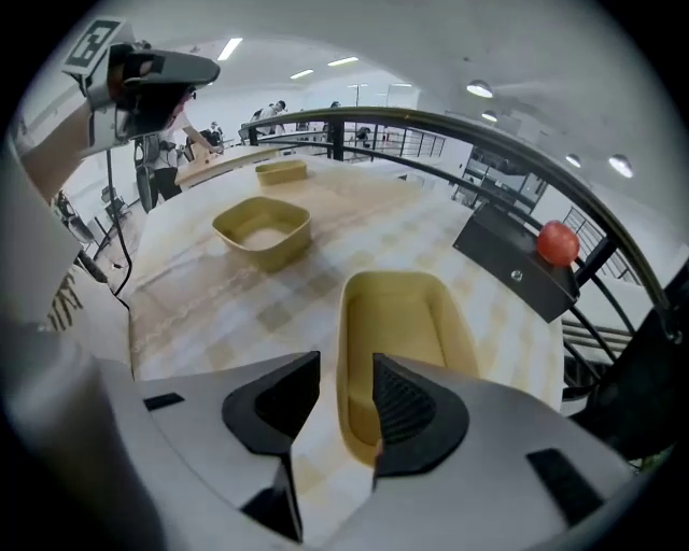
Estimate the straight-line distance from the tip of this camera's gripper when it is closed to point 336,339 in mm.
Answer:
56

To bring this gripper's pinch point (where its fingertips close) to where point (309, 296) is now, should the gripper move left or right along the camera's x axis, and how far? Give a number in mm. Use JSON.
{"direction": "left", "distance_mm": 39}

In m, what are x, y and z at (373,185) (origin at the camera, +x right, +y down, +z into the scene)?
(0.076, -0.265, 0.453)

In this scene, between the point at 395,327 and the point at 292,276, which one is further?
the point at 292,276

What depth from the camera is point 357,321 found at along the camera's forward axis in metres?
0.178

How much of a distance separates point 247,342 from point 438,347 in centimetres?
20.3

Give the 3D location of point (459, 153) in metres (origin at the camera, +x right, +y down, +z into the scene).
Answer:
(3.933, -4.238, 4.283)

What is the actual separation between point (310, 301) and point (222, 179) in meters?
0.709

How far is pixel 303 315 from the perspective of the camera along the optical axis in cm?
17.5

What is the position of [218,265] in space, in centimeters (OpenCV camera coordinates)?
(-20.4, -1.2, 21.6)

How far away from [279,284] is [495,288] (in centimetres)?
33.7

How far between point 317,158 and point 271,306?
780 millimetres

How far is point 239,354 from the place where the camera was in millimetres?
140

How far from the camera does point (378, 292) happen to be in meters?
0.191

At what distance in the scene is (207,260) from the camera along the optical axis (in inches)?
8.69

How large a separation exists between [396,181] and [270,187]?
1.335 ft

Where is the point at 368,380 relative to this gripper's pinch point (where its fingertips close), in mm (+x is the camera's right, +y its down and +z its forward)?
(28, 53, 36)

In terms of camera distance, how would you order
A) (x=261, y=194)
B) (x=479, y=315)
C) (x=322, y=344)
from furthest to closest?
(x=261, y=194) > (x=479, y=315) > (x=322, y=344)

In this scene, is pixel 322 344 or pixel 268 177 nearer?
pixel 322 344

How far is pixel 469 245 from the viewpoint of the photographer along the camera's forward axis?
24.8cm

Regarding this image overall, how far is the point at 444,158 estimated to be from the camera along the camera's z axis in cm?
470.7

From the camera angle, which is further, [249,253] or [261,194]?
[261,194]

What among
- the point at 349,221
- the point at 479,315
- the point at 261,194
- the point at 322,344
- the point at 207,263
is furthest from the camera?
the point at 261,194

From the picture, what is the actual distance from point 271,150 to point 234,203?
105.2cm

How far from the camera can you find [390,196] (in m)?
0.406

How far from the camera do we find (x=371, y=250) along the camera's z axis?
25.5cm

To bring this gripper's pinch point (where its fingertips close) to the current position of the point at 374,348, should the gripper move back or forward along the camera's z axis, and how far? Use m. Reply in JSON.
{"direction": "forward", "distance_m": 0.050}
